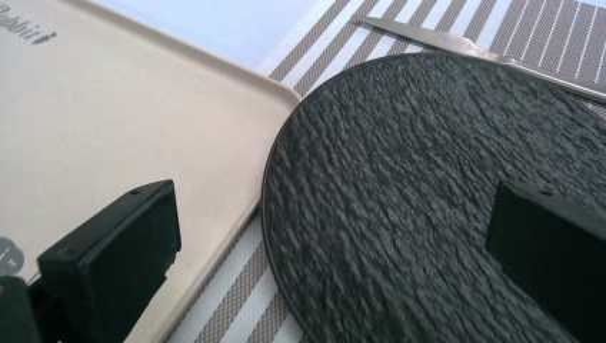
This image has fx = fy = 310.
<question>Need the closer of the spot at pixel (232, 182) and the spot at pixel (286, 59) to the camera.</question>
<answer>the spot at pixel (232, 182)</answer>
<question>Is it the spot at pixel (598, 103) or the spot at pixel (386, 312) that's closer to the camera?</question>
<answer>the spot at pixel (386, 312)</answer>
<question>How far off is the spot at pixel (475, 166) from whoever took this picture? No need to be exact.</question>
<answer>18 centimetres</answer>
<question>which is nearer, the spot at pixel (280, 236) or the spot at pixel (285, 116)</question>
<answer>the spot at pixel (280, 236)</answer>
